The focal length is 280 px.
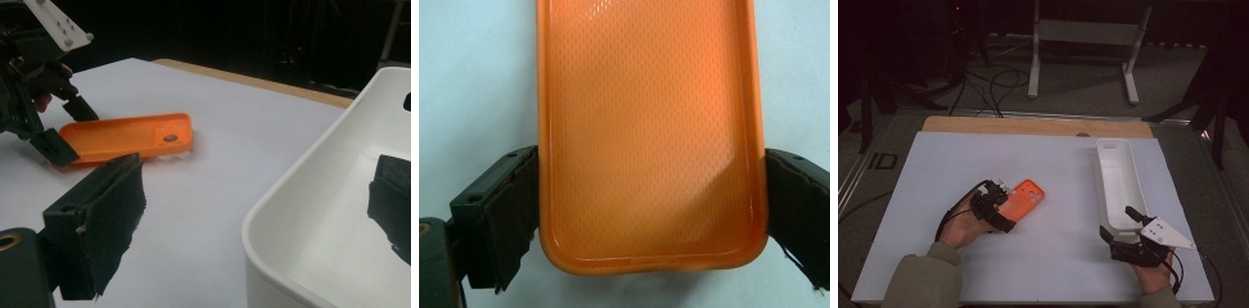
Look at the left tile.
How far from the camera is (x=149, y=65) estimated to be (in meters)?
0.623

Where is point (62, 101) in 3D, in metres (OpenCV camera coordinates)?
(-0.231, -0.084, 0.470)

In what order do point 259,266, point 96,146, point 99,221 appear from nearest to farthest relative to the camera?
point 99,221, point 259,266, point 96,146

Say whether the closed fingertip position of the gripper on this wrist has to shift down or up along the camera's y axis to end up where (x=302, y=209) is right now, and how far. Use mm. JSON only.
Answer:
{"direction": "down", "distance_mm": 28}

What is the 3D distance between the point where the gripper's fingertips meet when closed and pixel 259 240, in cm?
3.0

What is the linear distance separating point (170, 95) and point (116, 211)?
16.38 inches

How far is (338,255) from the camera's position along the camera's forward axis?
19.5cm

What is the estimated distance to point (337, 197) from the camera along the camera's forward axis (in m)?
0.240

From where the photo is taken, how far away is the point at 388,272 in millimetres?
180

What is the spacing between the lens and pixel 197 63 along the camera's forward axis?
65.24 inches

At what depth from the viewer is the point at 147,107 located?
1.442 feet

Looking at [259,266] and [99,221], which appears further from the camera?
[259,266]

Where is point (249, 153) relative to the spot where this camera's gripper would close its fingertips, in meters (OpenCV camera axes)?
(0.033, -0.007, 0.204)

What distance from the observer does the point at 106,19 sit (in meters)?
1.275

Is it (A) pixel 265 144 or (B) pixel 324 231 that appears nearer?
(B) pixel 324 231

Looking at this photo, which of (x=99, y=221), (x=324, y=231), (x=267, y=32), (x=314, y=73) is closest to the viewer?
(x=99, y=221)

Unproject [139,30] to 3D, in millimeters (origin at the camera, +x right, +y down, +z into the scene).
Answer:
(-331, -626, 1432)

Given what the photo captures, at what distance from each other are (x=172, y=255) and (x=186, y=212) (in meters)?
0.045

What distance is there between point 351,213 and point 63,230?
0.226 meters

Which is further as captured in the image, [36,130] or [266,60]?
[266,60]

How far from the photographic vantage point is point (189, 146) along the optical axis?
1.012ft

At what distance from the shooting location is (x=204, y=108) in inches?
16.69

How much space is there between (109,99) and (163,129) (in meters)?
0.172

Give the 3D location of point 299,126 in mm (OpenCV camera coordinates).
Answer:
(126, -37, 363)

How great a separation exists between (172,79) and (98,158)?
28.9cm

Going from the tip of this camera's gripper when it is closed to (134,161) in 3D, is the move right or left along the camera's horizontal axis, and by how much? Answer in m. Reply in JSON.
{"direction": "left", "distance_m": 0.040}

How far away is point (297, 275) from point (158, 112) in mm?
305
